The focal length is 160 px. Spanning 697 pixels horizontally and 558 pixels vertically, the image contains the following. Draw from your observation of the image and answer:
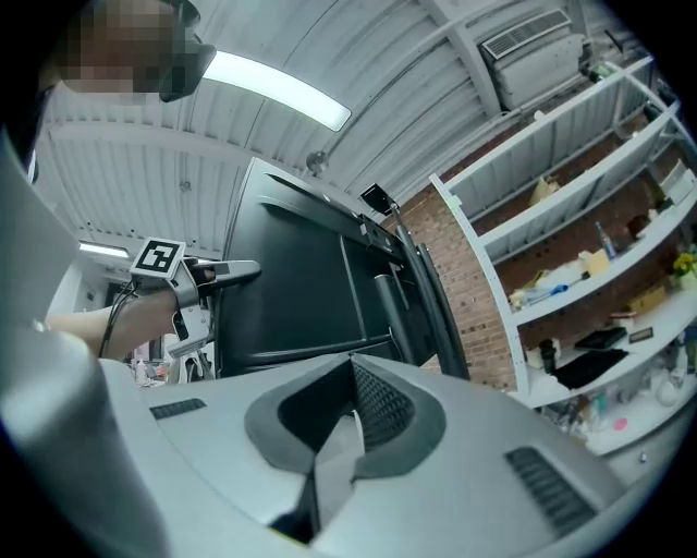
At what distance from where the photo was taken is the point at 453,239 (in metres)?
1.37

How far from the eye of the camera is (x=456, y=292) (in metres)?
1.31

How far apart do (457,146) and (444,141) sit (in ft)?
1.05

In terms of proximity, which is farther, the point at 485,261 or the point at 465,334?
the point at 465,334

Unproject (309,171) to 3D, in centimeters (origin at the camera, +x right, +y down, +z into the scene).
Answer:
(-44.6, -117.6, 163.0)

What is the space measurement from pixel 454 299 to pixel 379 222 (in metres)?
1.33

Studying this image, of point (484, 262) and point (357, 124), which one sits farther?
point (357, 124)

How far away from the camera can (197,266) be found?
179 millimetres

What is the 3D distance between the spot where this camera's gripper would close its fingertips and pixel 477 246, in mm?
910

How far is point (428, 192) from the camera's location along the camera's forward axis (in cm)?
160.4

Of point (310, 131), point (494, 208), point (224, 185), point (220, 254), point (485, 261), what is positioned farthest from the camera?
point (220, 254)

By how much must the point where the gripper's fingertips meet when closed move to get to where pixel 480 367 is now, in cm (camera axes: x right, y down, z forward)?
(109.6, 70.4, 94.0)

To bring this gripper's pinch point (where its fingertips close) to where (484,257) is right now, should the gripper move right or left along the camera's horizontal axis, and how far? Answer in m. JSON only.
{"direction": "right", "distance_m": 0.669}

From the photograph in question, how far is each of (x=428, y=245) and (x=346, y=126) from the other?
1418 millimetres

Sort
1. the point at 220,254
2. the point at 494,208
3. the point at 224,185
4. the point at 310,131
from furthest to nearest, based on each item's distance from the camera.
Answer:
the point at 220,254
the point at 224,185
the point at 310,131
the point at 494,208

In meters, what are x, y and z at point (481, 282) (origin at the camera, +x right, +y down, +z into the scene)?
(1.099, 0.051, 1.152)

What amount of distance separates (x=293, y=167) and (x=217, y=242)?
1844 mm

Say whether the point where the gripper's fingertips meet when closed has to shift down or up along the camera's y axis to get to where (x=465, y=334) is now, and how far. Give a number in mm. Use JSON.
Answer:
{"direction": "down", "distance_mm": 439}

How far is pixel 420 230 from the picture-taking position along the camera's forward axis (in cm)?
164.8

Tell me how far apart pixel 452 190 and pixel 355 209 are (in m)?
1.34

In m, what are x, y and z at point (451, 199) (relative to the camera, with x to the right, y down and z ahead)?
(0.597, -0.451, 0.825)

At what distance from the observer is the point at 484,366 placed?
103.0 centimetres

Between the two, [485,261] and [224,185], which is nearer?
[485,261]

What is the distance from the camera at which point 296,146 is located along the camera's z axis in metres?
1.32

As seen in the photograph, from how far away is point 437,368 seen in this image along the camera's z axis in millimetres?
1321

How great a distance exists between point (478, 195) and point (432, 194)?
68.7 centimetres

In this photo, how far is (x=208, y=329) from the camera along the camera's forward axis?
0.17 m
